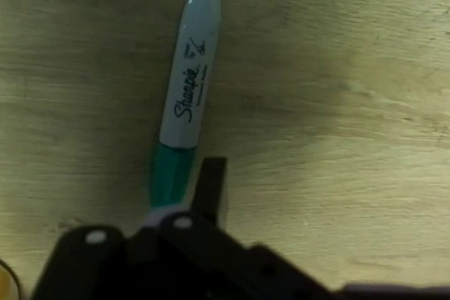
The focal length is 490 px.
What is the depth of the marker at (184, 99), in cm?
25.8
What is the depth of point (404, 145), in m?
0.341
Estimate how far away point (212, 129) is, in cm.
29.1
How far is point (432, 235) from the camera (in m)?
0.401
